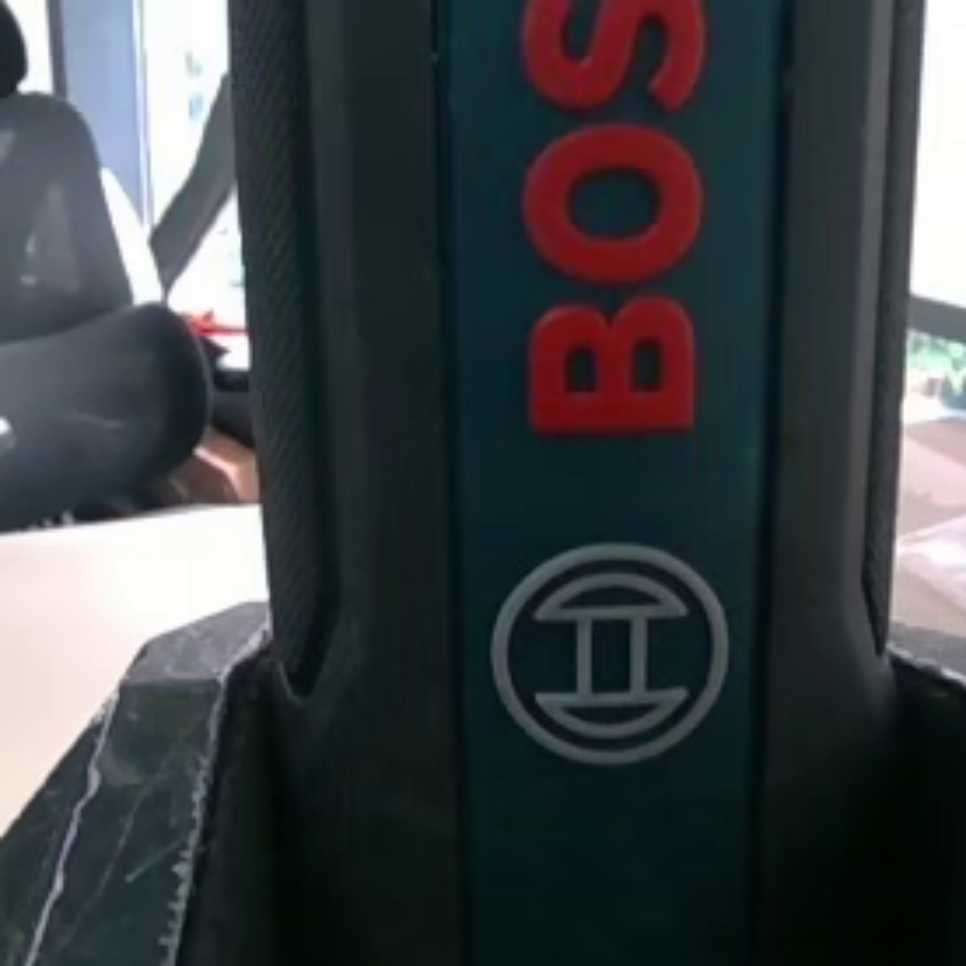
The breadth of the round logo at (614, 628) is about 0.012 m.
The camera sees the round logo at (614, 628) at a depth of 0.066 m.
